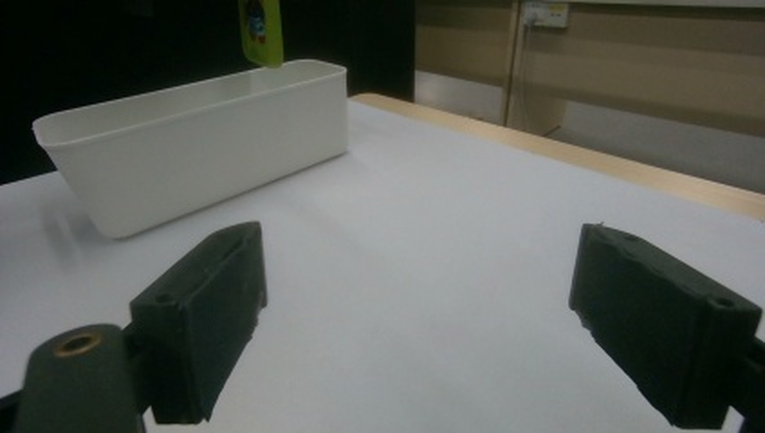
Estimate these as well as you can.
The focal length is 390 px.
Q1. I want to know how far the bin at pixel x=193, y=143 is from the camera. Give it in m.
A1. 0.34

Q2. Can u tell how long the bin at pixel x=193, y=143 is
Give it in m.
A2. 0.26

